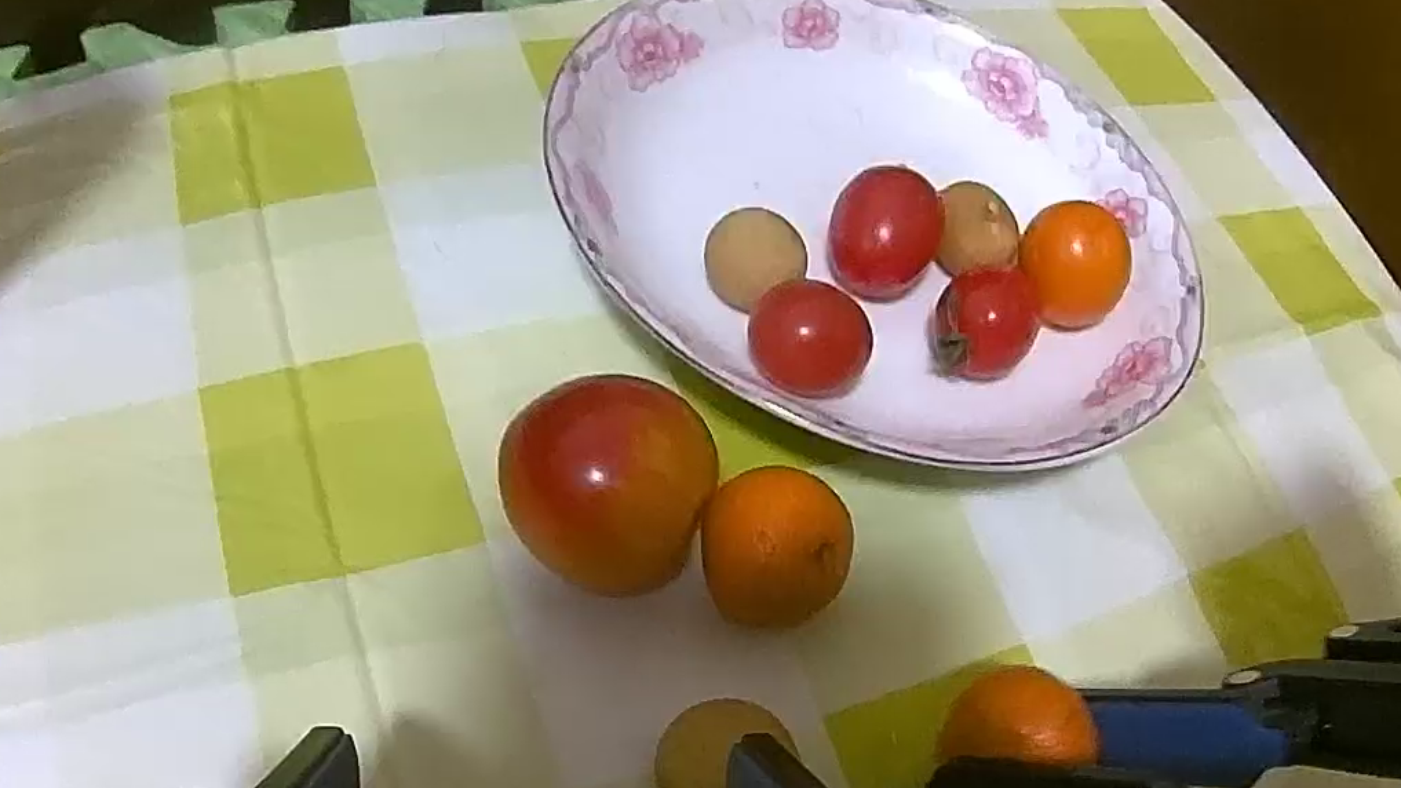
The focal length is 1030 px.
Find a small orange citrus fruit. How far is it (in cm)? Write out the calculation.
Position in the image: (777, 528)
Opposite edges: (776, 466), (776, 627)
Span in the image = 627 − 466 = 161 px
Actual span ≈ 3.3 cm
Distance = focal length × actual span ÷ span in the image = 1030 × 3.3 ÷ 161 = 21.1 cm
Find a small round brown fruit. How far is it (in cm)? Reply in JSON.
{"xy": [977, 223], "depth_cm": 24.7}
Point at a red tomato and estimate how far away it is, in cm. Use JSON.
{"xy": [885, 230], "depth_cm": 24.1}
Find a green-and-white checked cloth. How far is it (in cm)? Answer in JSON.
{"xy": [165, 510], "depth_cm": 21.7}
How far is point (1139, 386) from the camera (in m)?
0.224
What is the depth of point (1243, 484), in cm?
24.8
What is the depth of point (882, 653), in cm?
21.7
